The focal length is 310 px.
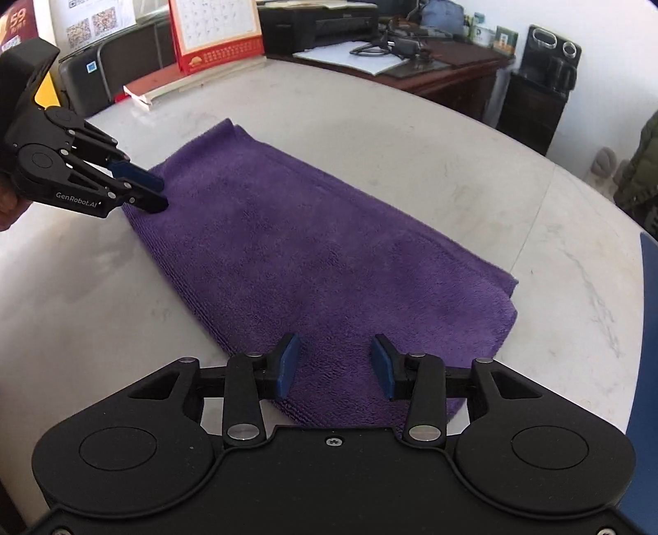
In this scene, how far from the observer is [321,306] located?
0.537 ft

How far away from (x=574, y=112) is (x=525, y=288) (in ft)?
5.48

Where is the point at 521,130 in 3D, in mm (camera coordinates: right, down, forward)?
(941, -704, 1222)

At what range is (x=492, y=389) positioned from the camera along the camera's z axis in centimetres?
6.8

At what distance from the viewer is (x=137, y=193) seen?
0.685 feet

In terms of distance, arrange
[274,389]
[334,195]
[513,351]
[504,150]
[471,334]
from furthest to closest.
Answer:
1. [504,150]
2. [334,195]
3. [513,351]
4. [471,334]
5. [274,389]

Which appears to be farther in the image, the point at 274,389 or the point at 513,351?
the point at 513,351

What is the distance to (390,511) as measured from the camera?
0.04 meters

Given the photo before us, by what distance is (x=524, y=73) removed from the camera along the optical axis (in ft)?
3.55

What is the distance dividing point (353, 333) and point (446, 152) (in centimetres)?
25.6

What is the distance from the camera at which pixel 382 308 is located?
159 millimetres

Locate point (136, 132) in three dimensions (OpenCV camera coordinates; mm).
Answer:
(-301, -211, 365)

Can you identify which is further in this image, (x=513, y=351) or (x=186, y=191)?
(x=186, y=191)

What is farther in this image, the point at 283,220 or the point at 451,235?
the point at 451,235

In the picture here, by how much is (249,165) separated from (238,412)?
0.23m

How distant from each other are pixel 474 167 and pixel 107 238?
0.38 metres

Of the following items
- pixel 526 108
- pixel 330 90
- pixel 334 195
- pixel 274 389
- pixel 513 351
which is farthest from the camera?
pixel 526 108

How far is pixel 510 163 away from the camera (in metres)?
0.31

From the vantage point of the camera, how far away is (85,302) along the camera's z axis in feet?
0.61

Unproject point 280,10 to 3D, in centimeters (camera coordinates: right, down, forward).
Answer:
(-13.8, -67.2, 57.7)

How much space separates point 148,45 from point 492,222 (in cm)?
72.9

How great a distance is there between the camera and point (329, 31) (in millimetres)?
666

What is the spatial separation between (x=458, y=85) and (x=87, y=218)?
3.138 ft
